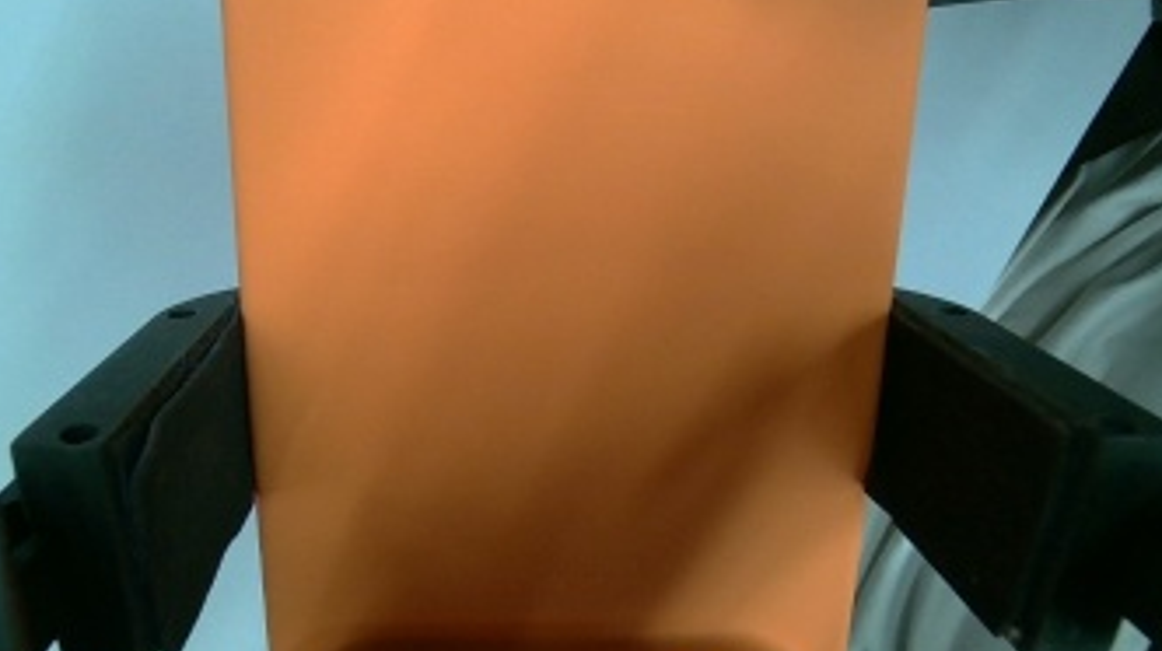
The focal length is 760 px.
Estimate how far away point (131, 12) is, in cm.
16.2
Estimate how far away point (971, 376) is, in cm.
7.1
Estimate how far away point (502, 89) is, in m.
0.075
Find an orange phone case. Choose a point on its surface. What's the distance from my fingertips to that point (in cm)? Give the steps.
Where the fingertips would meet: at (579, 346), depth ≈ 11.2 cm
Orange phone case: at (568, 103), depth ≈ 7.5 cm
Ahead = object depth - fingertip depth = 7.5 - 11.2 = -3.7 cm
Right of the fingertips ≈ -0.4 cm
Down from the fingertips ≈ -2.5 cm
Total distance = √(ahead² + right² + down²) = √((-3.7)² + (-0.4)² + (-2.5)²) = 4.5 cm
